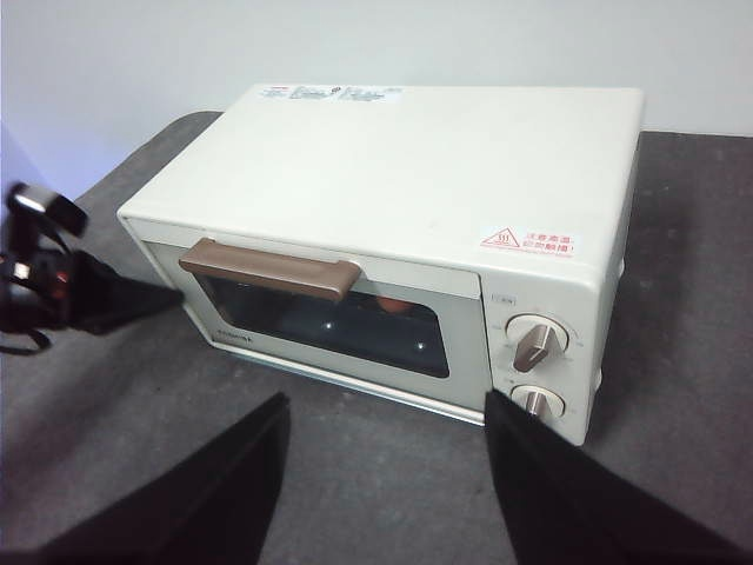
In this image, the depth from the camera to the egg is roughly 37 cm.
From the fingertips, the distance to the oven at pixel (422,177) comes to 27 cm.
